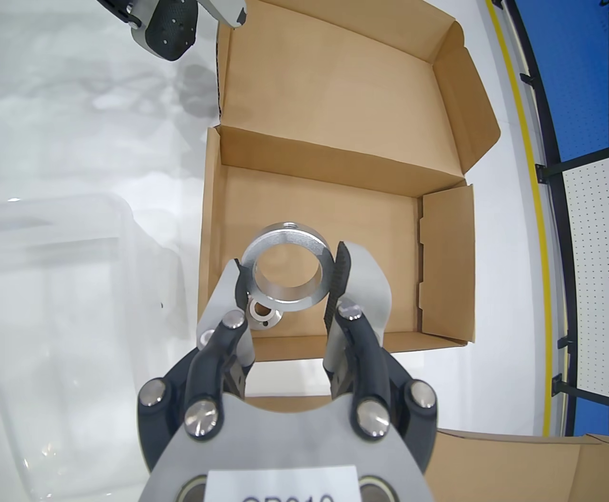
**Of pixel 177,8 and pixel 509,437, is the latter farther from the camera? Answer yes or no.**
Yes

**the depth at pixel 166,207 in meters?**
About 0.257 m

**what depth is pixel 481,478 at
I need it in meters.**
About 0.213 m

